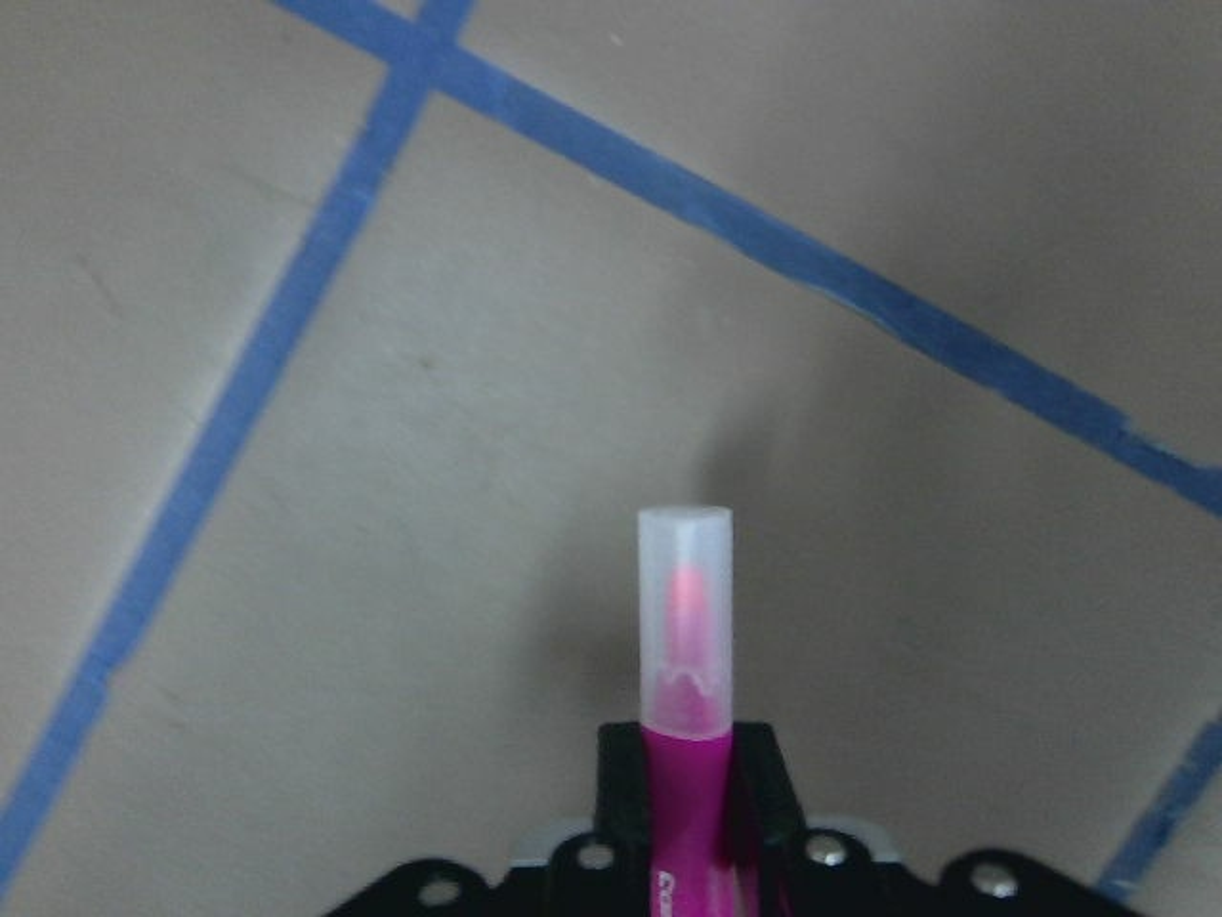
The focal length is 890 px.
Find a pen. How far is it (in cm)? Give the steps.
Pixel: (684, 539)
Edges: (642, 712), (730, 711)
Size in pixels = √((730 - 642)² + (712 - 711)²) = 88 px
True size ≈ 1.5 cm
Distance = focal length · true size / size in pixels = 890 · 1.5 / 88 = 15.2 cm
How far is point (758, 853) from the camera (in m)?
0.12
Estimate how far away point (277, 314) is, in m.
0.19
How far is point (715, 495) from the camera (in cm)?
20.1
